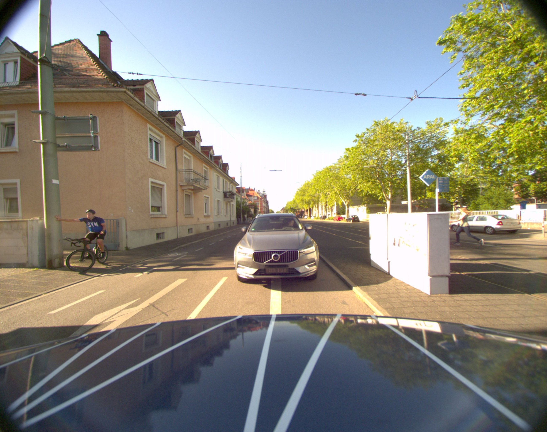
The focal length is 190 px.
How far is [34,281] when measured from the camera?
521cm

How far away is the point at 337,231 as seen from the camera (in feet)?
56.2

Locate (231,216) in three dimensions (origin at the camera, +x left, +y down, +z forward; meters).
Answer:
(6.87, -0.34, 30.38)

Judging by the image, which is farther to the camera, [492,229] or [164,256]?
[492,229]

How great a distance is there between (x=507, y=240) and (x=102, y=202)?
21.7 metres

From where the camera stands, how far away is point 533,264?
215 inches

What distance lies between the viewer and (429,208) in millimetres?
43440

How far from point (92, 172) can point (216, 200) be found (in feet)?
46.3

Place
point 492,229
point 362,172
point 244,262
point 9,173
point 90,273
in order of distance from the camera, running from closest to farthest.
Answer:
point 244,262
point 90,273
point 9,173
point 492,229
point 362,172

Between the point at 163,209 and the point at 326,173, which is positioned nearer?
the point at 163,209

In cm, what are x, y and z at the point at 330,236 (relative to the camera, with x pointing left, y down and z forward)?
(-383, 130, 1323)

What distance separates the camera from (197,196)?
17.8 metres

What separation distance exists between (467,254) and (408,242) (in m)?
5.48

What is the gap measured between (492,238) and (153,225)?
20559 mm

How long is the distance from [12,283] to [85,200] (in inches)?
215

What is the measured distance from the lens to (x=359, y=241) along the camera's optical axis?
35.8 feet

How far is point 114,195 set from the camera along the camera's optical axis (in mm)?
9215

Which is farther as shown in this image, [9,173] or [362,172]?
[362,172]

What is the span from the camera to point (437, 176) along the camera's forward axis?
997 inches

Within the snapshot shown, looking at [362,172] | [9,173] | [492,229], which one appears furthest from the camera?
[362,172]

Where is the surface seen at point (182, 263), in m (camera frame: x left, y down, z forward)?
(3.51, 1.74, 7.33)

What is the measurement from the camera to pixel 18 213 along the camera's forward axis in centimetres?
945

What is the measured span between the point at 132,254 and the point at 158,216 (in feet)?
10.7
